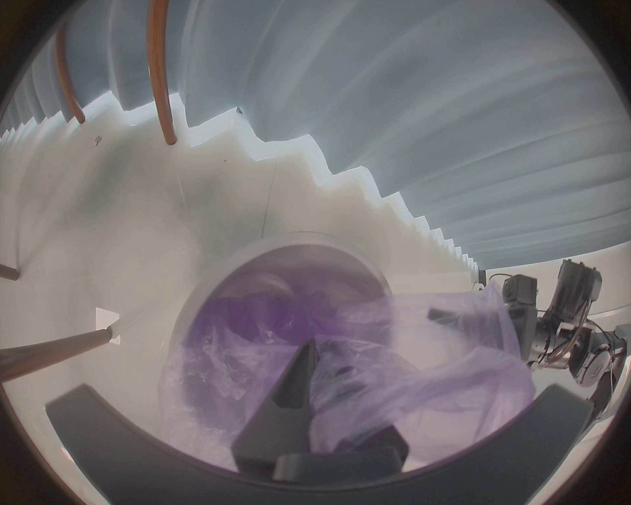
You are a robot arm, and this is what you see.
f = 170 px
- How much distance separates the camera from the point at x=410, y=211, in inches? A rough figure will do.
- 26 inches
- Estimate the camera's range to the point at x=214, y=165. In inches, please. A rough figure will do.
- 13 inches
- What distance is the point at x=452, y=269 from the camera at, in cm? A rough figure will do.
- 94 centimetres
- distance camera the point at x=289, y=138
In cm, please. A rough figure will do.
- 38 centimetres
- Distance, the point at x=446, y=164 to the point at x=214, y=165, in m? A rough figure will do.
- 0.58 metres
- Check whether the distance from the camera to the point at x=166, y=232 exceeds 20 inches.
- Nope
